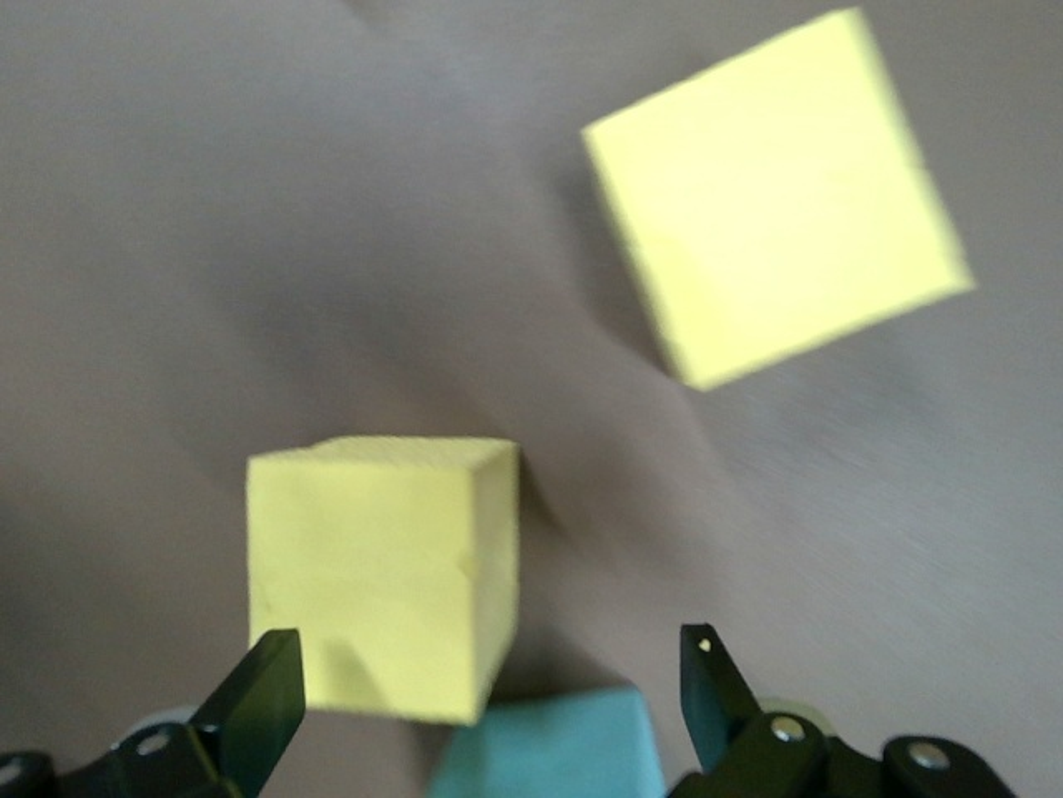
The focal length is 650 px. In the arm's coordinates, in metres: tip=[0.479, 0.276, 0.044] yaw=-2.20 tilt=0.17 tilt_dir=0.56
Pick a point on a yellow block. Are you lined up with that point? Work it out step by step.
Yellow block: pixel (386, 576)
Where the gripper would land: (493, 635)
Gap right in the image ~ -0.021 m
Gap up in the image ~ 0.021 m
Image right, in the arm's axes = (cos(yaw), sin(yaw)) = (cos(-2.20), sin(-2.20)) = (-0.589, -0.808)
Image up, in the arm's axes = (-sin(yaw), cos(yaw)) = (0.808, -0.589)
Move = gap right * image right + gap up * image up = -0.021 * (-0.589, -0.808) + 0.021 * (0.808, -0.589) = (0.029, 0.005) m
Target = tip + move = (0.479, 0.276) + (0.029, 0.005) = (0.508, 0.281) m
Distance to move = sqrt(0.029**2 + 0.005**2) = 0.029 m
Lined up (within 0.02 m)? 0.029 >= 0.02, so no
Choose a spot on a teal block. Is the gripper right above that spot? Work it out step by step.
Teal block: pixel (547, 747)
Where the gripper would land: (493, 635)
Gap right in the image ~ 0.011 m
Gap up in the image ~ -0.042 m
Image right, in the arm's axes = (cos(yaw), sin(yaw)) = (cos(-2.20), sin(-2.20)) = (-0.589, -0.808)
Image up, in the arm's axes = (-sin(yaw), cos(yaw)) = (0.808, -0.589)
Move = gap right * image right + gap up * image up = 0.011 * (-0.589, -0.808) + (-0.042) * (0.808, -0.589) = (-0.040, 0.016) m
Target = tip + move = (0.479, 0.276) + (-0.040, 0.016) = (0.439, 0.292) m
Distance to move = sqrt((-0.040)**2 + 0.016**2) = 0.043 m
Lined up (within 0.02 m)? 0.043 >= 0.02, so no
